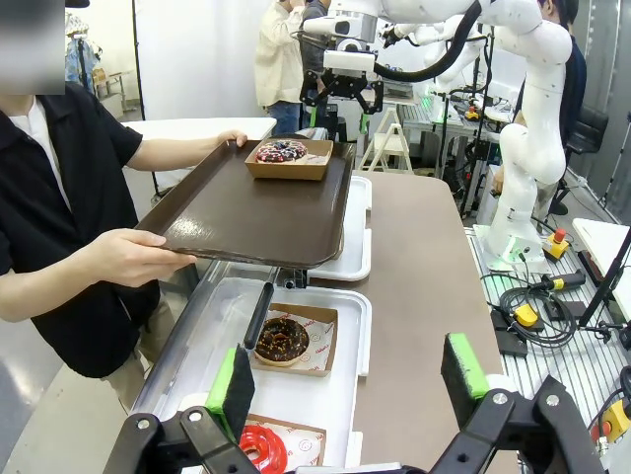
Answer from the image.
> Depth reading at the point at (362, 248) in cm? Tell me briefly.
The point at (362, 248) has a depth from the camera of 79.1cm.
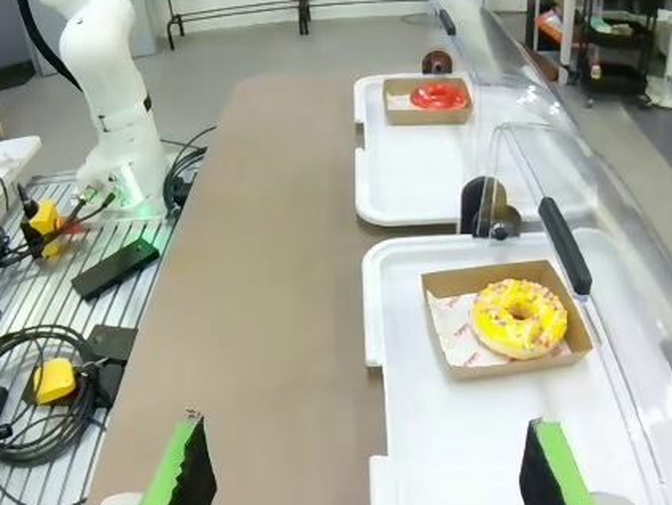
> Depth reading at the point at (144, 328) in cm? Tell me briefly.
The point at (144, 328) has a depth from the camera of 61.6cm.
